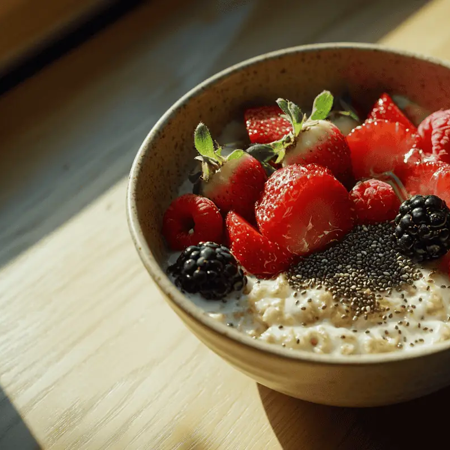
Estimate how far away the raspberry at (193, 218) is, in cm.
32.7
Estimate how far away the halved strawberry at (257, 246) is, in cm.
31.9
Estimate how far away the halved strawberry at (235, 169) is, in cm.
33.3
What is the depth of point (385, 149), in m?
0.342
